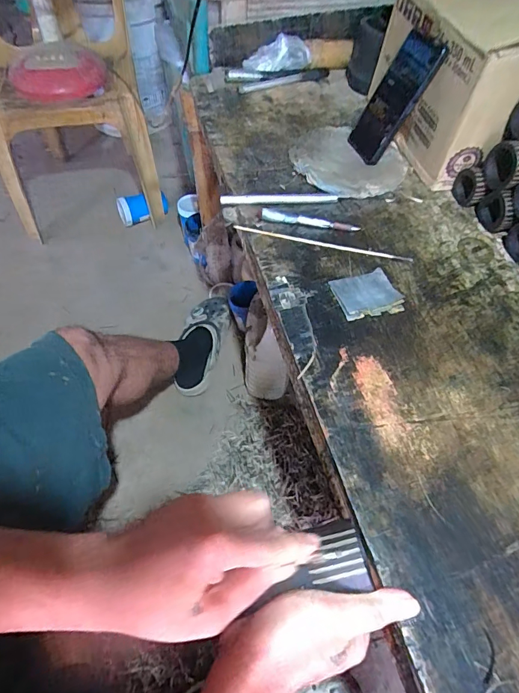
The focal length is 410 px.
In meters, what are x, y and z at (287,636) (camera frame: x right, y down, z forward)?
(0.017, 0.185, 0.278)

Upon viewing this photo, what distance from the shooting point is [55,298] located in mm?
1132

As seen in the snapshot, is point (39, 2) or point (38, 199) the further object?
point (38, 199)

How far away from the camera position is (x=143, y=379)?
69.8 centimetres

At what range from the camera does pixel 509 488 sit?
36.5 centimetres

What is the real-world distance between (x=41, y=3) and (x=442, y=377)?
3.780ft

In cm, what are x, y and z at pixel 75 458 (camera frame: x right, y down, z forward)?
(-22.1, 13.2, 49.1)

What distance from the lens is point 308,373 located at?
16.29 inches

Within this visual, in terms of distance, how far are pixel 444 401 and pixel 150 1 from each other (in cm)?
144.6

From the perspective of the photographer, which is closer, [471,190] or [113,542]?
[113,542]

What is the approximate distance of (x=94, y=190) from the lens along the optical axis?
135.0 centimetres

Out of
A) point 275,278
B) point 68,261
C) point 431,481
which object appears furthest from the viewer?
point 68,261

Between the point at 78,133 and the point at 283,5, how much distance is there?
0.998m

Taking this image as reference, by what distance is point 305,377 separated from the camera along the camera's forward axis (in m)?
0.411

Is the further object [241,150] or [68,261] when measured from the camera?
[68,261]

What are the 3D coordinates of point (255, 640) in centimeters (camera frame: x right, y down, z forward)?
(-0.3, 18.9, 27.9)

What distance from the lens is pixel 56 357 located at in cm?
49.8

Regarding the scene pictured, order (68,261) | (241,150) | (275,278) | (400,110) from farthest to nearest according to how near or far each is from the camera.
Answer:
(68,261) → (241,150) → (400,110) → (275,278)

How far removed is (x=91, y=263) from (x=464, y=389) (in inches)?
43.81

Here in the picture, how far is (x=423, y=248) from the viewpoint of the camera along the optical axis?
1.690 ft

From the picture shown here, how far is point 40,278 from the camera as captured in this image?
1164 millimetres

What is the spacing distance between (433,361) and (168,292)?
2.807 ft

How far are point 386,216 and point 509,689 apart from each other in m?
0.473
